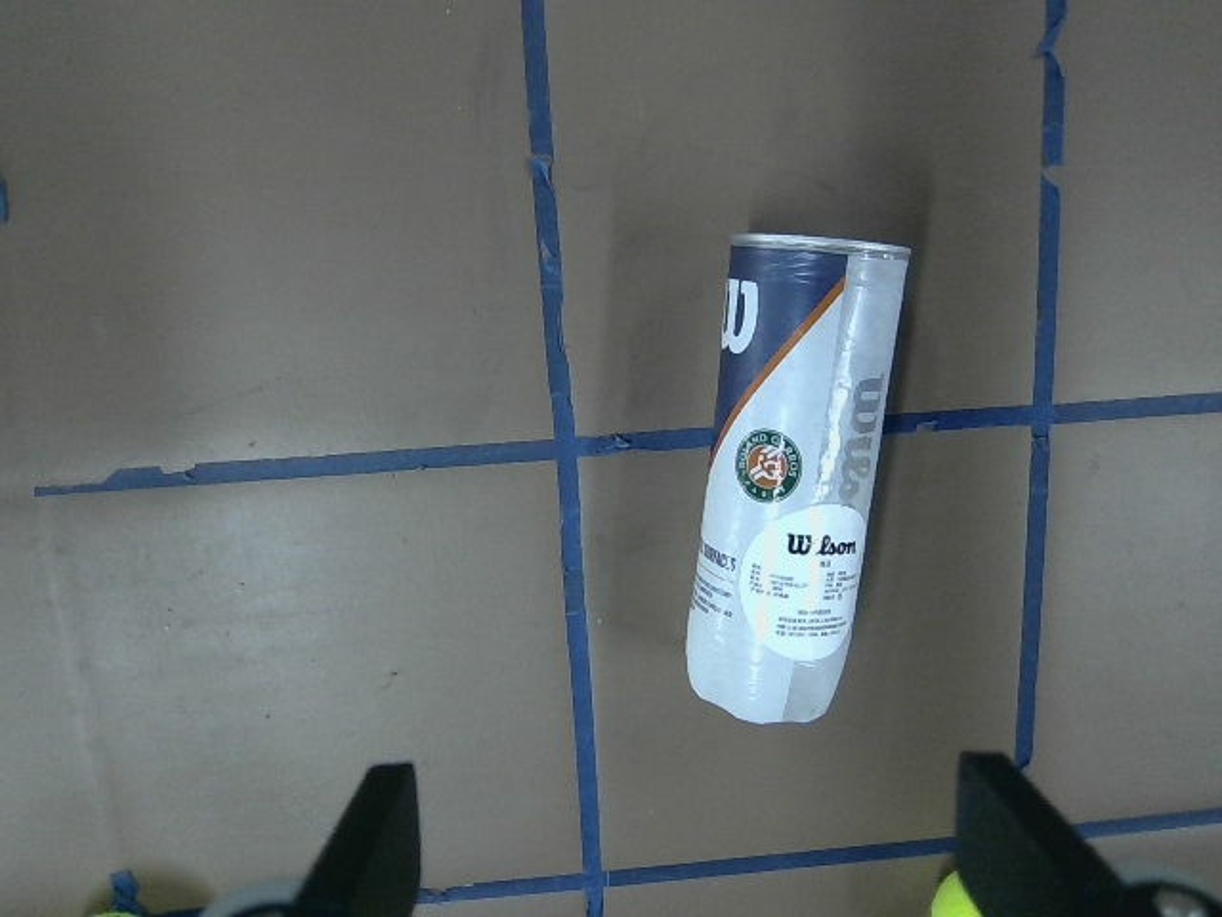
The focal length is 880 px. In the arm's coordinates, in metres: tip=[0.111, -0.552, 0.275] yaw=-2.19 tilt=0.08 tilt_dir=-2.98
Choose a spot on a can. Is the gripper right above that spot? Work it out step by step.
Can: at (812, 304)
Spot straight below the gripper: (608, 492)
Offset right in the image ≈ 0.079 m
Offset up in the image ≈ 0.088 m
Image right, in the arm's axes = (cos(yaw), sin(yaw)) = (cos(-2.19), sin(-2.19)) = (-0.580, -0.814)
Image up, in the arm's axes = (-sin(yaw), cos(yaw)) = (0.814, -0.580)
Move = offset right · image right + offset up · image up = 0.079 · (-0.580, -0.814) + 0.088 · (0.814, -0.580) = (0.026, -0.115) m
New position = tip + move = (0.111, -0.552) + (0.026, -0.115) = (0.137, -0.667) m
Distance to move = √(0.026² + (-0.115)²) = 0.118 m
Lined up (within 0.02 m)? 0.118 ≥ 0.02, so no
